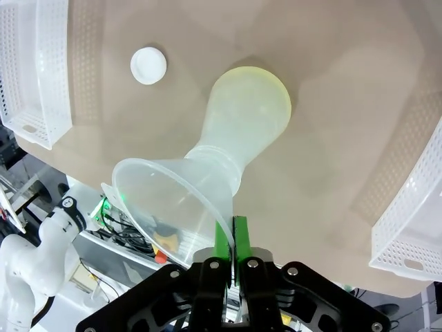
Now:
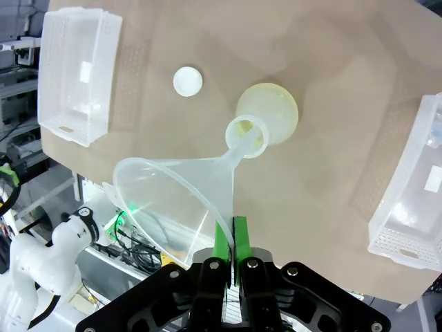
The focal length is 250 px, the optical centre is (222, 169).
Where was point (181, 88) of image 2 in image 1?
[141, 73]
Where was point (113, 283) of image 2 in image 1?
[109, 263]
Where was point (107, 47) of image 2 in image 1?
[53, 33]
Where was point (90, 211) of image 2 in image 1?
[74, 200]
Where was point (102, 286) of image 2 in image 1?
[99, 265]
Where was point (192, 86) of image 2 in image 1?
[154, 70]
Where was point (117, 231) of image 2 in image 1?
[105, 216]
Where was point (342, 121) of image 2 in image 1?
[350, 115]
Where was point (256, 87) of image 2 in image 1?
[235, 72]
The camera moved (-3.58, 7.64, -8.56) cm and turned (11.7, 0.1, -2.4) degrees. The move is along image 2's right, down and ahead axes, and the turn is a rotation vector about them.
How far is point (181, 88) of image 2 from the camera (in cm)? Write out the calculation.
In image 1: (141, 73)
Lens distortion: too large to triangulate
Depth by eye ≈ 43.8 cm
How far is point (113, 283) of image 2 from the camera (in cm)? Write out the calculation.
In image 1: (109, 263)
Lens distortion: too large to triangulate
Depth by eye ≈ 95.1 cm
